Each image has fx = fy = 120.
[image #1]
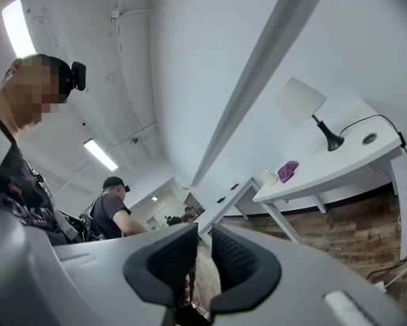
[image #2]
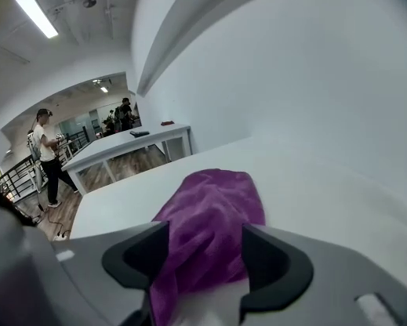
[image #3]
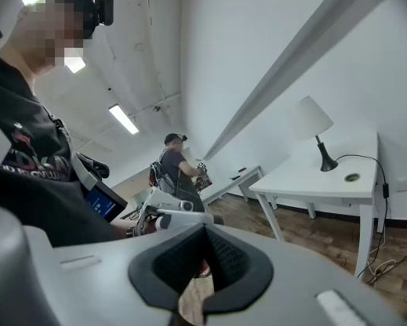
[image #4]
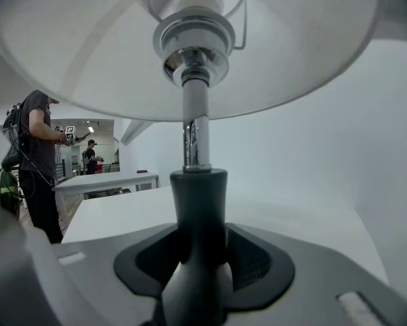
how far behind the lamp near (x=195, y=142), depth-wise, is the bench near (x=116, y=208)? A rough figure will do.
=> 0.3 m
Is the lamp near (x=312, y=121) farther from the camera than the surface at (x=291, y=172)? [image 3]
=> no
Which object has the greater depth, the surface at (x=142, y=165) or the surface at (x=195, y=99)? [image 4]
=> the surface at (x=142, y=165)
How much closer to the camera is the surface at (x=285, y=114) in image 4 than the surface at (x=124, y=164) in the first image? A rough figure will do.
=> 2.9 m
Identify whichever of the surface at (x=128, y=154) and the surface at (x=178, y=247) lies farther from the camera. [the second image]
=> the surface at (x=128, y=154)
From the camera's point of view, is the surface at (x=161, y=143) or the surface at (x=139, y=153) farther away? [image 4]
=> the surface at (x=139, y=153)
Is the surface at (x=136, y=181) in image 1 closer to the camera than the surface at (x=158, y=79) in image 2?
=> no
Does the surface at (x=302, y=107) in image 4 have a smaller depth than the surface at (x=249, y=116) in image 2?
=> yes
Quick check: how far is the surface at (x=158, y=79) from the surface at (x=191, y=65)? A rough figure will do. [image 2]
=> 0.8 m
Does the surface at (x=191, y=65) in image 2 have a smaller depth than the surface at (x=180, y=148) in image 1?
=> yes
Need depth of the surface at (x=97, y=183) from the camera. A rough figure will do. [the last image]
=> 0.8 m
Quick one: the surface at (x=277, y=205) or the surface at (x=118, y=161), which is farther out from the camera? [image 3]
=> the surface at (x=118, y=161)
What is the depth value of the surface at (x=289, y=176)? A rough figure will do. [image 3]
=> 0.7 m
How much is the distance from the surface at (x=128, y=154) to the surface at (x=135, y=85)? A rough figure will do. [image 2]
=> 1.7 m
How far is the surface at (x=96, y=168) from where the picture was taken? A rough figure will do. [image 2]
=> 2.2 m
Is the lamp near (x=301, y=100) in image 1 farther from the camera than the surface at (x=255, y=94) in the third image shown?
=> no
